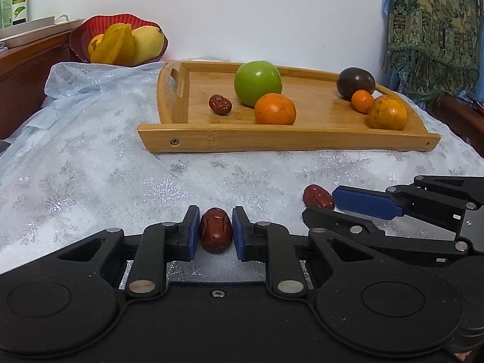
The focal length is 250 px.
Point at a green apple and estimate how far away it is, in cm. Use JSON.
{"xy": [257, 78], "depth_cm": 28.0}
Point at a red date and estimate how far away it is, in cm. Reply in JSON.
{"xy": [216, 226], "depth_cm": 12.8}
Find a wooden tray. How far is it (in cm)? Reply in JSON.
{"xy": [229, 133], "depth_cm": 21.8}
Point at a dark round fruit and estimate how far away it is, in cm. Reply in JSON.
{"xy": [351, 79], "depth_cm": 33.8}
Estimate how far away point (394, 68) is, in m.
0.591
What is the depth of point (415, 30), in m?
0.522
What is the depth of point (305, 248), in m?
0.090
